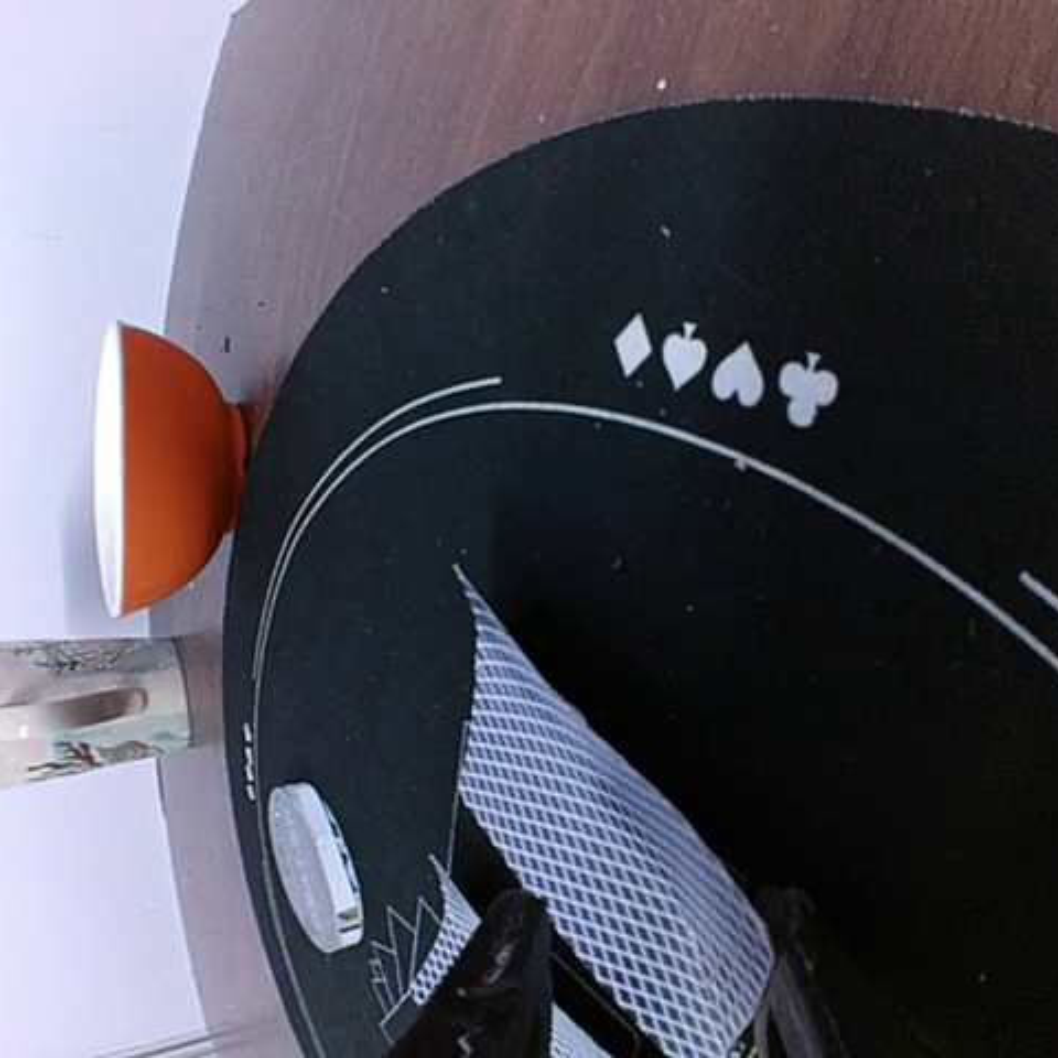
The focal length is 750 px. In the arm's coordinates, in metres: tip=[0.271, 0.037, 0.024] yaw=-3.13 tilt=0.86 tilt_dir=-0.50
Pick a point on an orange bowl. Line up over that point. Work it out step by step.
Orange bowl: pixel (170, 439)
Spot straight below the gripper: (689, 904)
Gap right in the image ≈ -0.206 m
Gap up in the image ≈ 0.083 m
Image right, in the arm's axes = (cos(yaw), sin(yaw)) = (cos(-3.13), sin(-3.13)) = (-1.000, -0.012)
Image up, in the arm's axes = (-sin(yaw), cos(yaw)) = (0.012, -1.000)
Move = gap right · image right + gap up · image up = -0.206 · (-1.000, -0.012) + 0.083 · (0.012, -1.000) = (0.207, -0.081) m
Goal = tip + move = (0.271, 0.037) + (0.207, -0.081) = (0.478, -0.044) m
Length of the move = √(0.207² + (-0.081)²) = 0.222 m
Lined up to begin with (within 0.02 m)? 0.222 ≥ 0.02, so no
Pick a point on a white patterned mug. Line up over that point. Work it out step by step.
White patterned mug: pixel (67, 706)
Spot straight below the gripper: (689, 904)
Gap right in the image ≈ -0.403 m
Gap up in the image ≈ -0.049 m (as if seen from straight overhead; perspective puts the point's pixel above the landing spot)
Image right, in the arm's axes = (cos(yaw), sin(yaw)) = (cos(-3.13), sin(-3.13)) = (-1.000, -0.012)
Image up, in the arm's axes = (-sin(yaw), cos(yaw)) = (0.012, -1.000)
Move = gap right · image right + gap up · image up = -0.403 · (-1.000, -0.012) + (-0.049) · (0.012, -1.000) = (0.402, 0.054) m
Goal = tip + move = (0.271, 0.037) + (0.402, 0.054) = (0.673, 0.091) m
Length of the move = √(0.402² + 0.054²) = 0.406 m
Lined up to begin with (within 0.02 m)? 0.406 ≥ 0.02, so no
